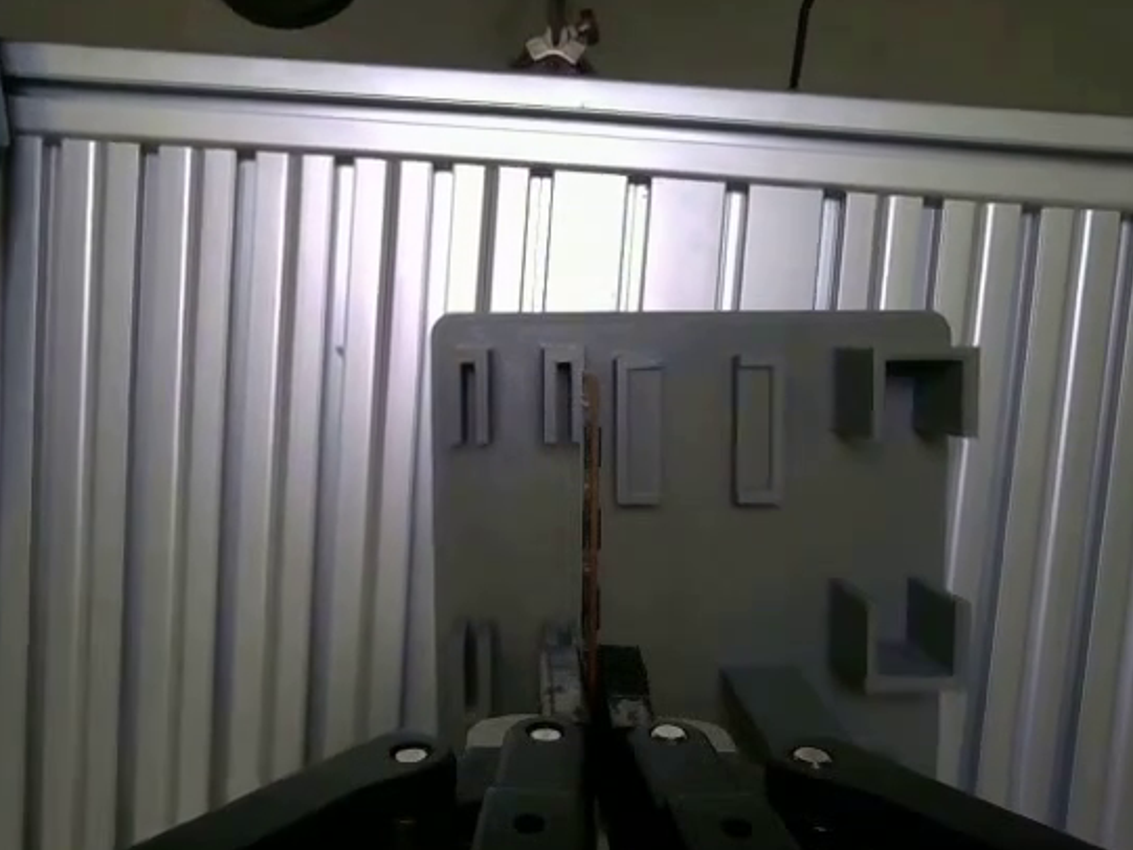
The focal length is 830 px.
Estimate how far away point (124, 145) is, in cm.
32.9
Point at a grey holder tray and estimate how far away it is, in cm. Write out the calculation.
Pixel: (775, 442)
Edges: (436, 522), (943, 541)
Apparent size = √((943 − 436)² + (541 − 522)²) = 507 px
Real size ≈ 20.5 cm
Depth = focal length × real size ÷ apparent size = 830 × 20.5 ÷ 507 = 33.6 cm
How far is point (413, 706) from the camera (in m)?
0.35
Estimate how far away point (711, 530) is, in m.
0.33
